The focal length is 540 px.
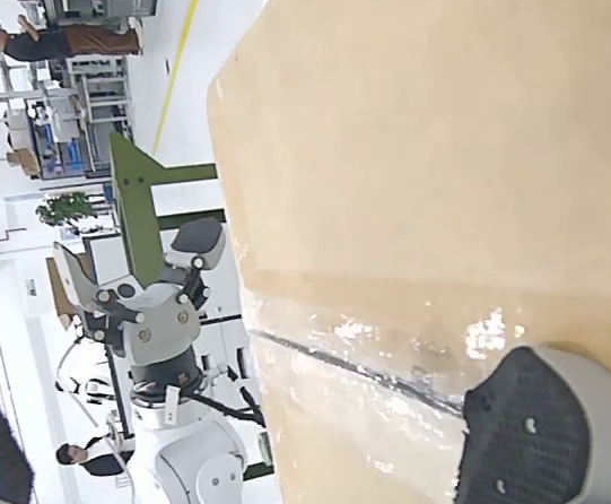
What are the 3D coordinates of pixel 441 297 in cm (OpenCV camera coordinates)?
(3.1, 1.0, 12.6)

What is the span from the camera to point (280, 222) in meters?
0.21

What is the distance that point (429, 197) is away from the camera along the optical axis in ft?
0.41

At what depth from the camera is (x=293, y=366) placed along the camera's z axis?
22.9 cm

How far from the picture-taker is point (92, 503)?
16.756 feet

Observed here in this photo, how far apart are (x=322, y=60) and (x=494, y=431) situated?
0.11 metres

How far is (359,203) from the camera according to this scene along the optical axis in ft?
0.51

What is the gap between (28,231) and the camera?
607.2 centimetres

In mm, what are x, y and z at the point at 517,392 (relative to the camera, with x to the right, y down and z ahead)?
(37, 24, 91)

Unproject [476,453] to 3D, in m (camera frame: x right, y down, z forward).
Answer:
(0.032, 0.037, 0.096)

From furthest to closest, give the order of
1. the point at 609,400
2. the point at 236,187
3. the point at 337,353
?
1. the point at 236,187
2. the point at 337,353
3. the point at 609,400

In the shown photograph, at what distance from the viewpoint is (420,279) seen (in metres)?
0.13

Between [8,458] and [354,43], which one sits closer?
[8,458]

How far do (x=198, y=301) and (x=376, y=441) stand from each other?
314 mm

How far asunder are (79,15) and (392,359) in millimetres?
4604

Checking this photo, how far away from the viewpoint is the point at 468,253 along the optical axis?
0.381 feet

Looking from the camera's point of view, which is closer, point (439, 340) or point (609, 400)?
point (609, 400)

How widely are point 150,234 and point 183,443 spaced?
0.52 meters

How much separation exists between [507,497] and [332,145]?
0.11 meters

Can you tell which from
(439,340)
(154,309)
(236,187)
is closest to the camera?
(439,340)

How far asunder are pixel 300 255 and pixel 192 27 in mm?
3388

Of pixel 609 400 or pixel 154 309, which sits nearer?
pixel 609 400

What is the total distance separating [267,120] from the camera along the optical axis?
8.05 inches
